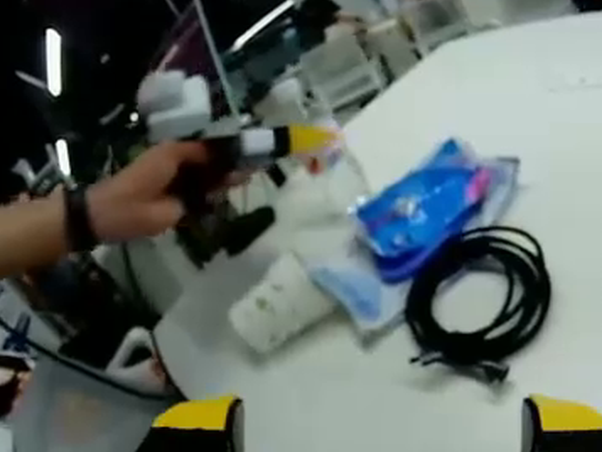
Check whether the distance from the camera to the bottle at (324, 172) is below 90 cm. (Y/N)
Y
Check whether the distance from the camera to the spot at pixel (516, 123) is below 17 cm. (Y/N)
N
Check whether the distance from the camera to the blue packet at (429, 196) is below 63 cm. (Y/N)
Y
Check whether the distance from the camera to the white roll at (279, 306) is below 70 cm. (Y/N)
Y
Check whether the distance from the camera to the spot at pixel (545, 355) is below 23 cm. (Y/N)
Y
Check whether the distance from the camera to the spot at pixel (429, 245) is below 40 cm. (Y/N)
Y
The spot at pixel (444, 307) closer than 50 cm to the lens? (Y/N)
Y
